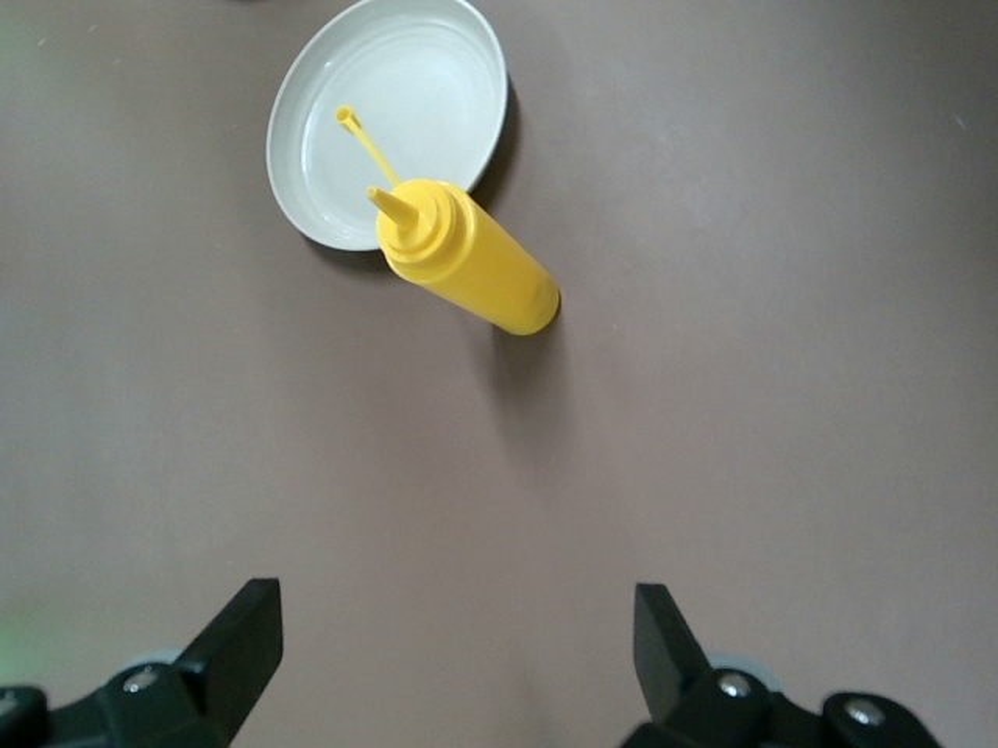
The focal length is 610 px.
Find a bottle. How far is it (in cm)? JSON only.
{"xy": [442, 242], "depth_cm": 25.5}
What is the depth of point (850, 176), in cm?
33.7
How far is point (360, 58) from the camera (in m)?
0.464
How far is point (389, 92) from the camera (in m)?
0.452
